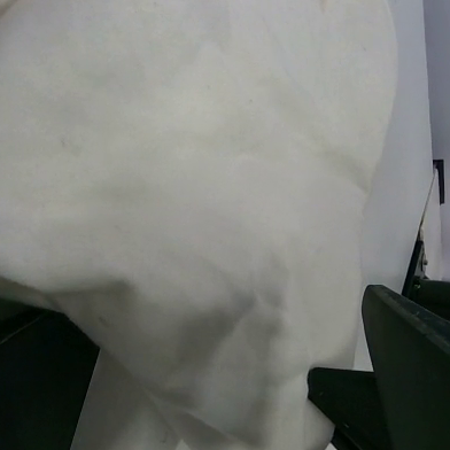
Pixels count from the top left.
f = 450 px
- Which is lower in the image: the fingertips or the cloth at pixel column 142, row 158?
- The fingertips
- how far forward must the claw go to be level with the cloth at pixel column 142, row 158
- 20 millimeters
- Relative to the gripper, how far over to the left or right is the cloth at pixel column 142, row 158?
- Left: 26 millimeters
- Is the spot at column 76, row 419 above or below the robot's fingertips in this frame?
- Below
